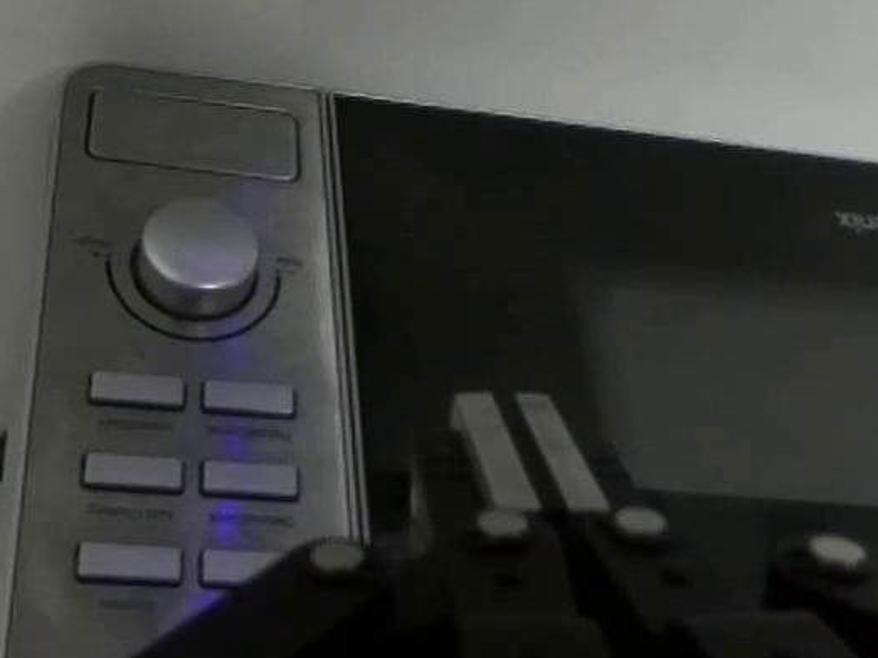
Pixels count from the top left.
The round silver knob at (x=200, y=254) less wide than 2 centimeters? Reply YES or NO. NO
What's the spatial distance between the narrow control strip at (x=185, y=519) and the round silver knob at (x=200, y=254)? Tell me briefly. Around 6.7 centimeters.
